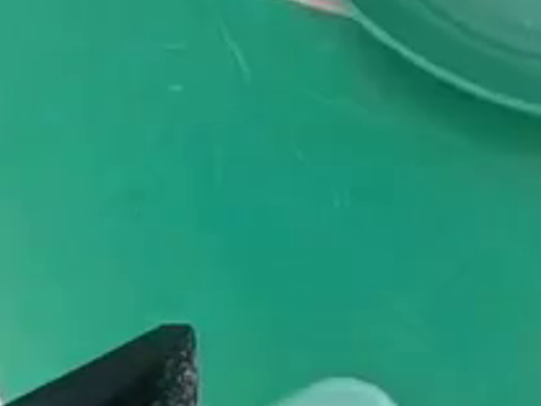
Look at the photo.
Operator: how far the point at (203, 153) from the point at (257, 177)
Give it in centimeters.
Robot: around 2 cm
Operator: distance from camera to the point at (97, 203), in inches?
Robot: around 13 in
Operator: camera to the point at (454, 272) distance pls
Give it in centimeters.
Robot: around 29 cm
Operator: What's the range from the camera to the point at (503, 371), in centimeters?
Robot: around 29 cm
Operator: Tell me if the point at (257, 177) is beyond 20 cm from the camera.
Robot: yes
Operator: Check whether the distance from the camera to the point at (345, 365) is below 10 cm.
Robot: no
